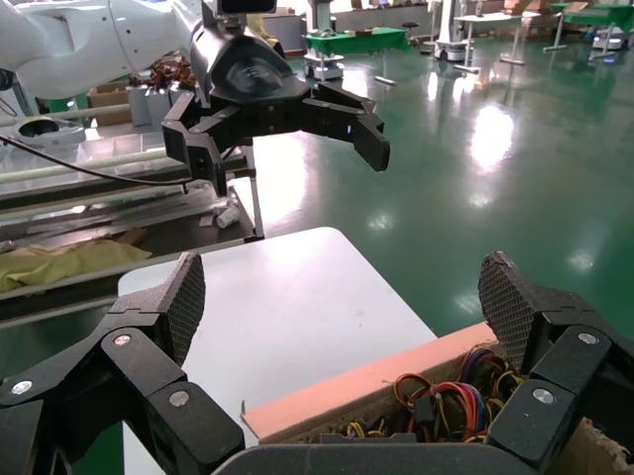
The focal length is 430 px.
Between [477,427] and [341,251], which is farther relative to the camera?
[341,251]

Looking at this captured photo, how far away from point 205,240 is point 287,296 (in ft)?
2.738

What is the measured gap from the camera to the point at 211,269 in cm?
106.3

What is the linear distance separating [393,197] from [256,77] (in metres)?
2.515

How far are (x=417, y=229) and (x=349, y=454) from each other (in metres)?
2.454

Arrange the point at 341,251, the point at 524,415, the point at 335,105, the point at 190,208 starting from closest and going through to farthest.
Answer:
the point at 524,415
the point at 335,105
the point at 341,251
the point at 190,208

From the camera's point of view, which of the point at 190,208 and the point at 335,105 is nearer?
the point at 335,105

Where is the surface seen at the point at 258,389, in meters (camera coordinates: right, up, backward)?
(-0.105, -0.270, -0.763)

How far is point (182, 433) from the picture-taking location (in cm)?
7.4

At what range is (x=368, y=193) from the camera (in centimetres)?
284.3

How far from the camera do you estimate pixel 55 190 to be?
1.226 meters

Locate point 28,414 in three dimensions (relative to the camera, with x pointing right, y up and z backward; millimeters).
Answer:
(-53, -33, -78)

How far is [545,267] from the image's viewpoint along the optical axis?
6.983ft

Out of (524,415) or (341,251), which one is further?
(341,251)

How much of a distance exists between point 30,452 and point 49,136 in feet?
5.762

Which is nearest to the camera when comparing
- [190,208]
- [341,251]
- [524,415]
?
[524,415]

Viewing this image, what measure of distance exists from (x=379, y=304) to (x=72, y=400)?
884 millimetres

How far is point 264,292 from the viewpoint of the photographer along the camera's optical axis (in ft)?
3.240

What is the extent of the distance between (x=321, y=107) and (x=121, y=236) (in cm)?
162.8

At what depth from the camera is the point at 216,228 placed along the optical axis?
5.878 ft

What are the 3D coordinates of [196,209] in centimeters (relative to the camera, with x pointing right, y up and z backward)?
(-53.2, 12.5, -190.5)

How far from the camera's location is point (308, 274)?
3.400 feet

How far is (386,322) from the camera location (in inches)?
35.35
